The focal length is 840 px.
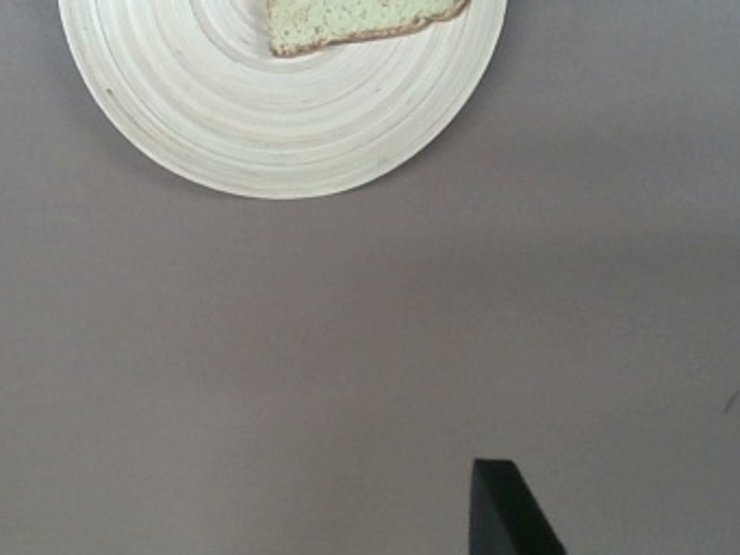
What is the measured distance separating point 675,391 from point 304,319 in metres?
0.29

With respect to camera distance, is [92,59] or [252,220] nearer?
[92,59]

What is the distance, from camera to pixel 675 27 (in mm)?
608

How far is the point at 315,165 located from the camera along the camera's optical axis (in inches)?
23.04

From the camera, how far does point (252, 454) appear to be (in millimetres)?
668

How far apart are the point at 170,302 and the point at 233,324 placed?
0.166 ft

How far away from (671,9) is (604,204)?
0.15 metres

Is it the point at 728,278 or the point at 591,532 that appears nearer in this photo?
the point at 728,278

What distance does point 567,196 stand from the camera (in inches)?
24.99

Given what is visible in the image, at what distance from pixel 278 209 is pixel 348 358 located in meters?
0.13

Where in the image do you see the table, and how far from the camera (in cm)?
(224,532), 68.4 cm

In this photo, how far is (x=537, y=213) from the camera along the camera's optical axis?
2.088ft

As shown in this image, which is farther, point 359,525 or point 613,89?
point 359,525

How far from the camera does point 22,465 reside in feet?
2.15

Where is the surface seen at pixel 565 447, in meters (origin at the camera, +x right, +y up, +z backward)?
(0.148, -0.130, -0.687)

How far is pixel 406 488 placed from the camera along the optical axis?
686 millimetres

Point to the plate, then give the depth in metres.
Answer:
(185, 53), 0.568 metres

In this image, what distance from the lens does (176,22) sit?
56.3 centimetres

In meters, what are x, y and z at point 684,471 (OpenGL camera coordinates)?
(0.241, -0.148, -0.700)
